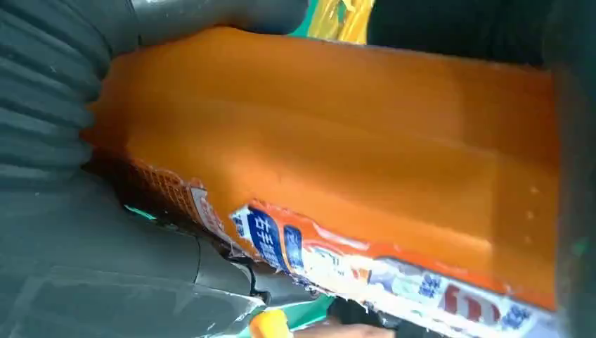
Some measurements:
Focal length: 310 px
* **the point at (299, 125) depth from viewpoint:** 2.8 inches
